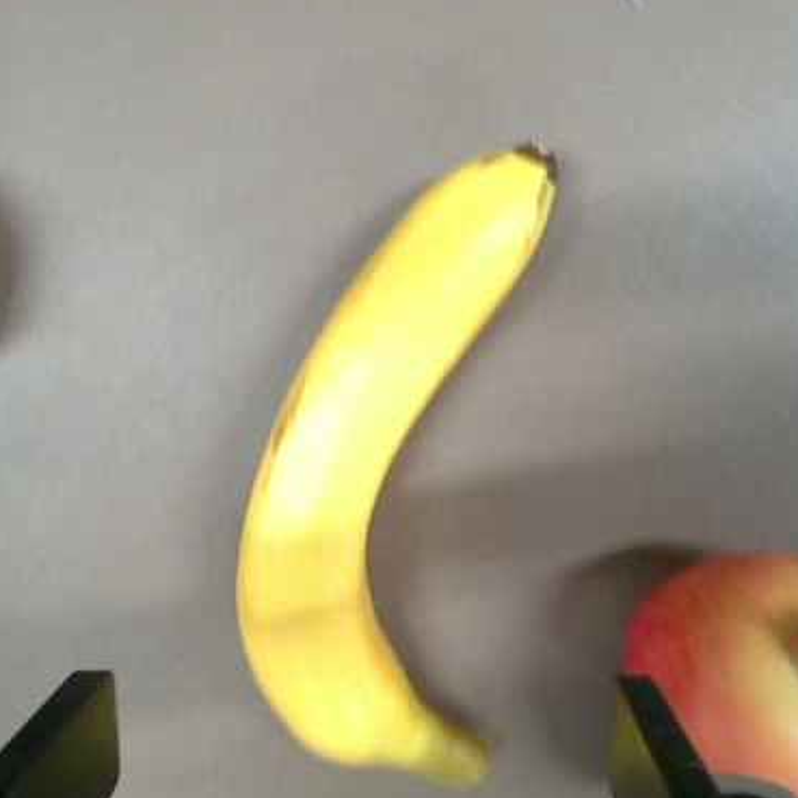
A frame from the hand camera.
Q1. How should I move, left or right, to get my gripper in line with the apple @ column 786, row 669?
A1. From what I can see, right.

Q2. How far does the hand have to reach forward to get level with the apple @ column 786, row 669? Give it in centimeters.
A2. 3.5cm.

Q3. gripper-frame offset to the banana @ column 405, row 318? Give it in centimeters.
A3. The gripper should go 0.8cm right, 7.9cm up and 6.2cm forward.

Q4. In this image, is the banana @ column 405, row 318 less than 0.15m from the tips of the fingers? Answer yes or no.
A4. yes

